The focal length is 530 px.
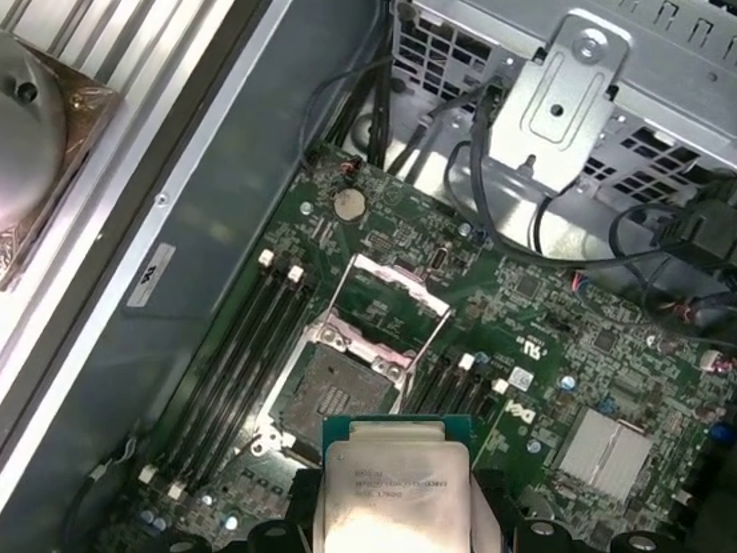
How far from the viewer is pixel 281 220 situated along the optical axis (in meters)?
0.34

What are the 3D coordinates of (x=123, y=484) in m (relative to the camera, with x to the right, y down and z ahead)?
(-0.152, 0.129, 0.324)

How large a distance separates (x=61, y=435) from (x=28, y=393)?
5.1 cm

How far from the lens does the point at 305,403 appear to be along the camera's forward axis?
12.75 inches

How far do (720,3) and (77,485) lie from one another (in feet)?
1.33

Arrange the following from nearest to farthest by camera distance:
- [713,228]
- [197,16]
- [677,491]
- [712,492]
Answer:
[713,228] < [712,492] < [677,491] < [197,16]

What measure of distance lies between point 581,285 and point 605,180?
0.246ft

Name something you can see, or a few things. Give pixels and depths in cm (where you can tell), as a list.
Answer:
- case wall [232, 195]: 25.9 cm
- cpu [392, 513]: 15.2 cm
- pale sticker [149, 273]
- cover [392, 311]: 33.1 cm

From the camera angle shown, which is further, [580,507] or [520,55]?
[580,507]

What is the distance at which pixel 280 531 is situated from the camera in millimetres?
109

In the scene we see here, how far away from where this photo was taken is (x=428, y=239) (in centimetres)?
33.5

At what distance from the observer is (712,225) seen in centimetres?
25.7

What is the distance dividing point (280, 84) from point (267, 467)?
22.1 cm

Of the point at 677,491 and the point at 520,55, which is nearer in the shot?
the point at 520,55

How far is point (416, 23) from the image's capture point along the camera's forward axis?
282 mm

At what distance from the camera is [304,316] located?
1.085 feet

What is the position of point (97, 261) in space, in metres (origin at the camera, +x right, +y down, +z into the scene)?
(-0.096, -0.005, 0.186)

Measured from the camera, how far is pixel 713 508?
0.934 ft
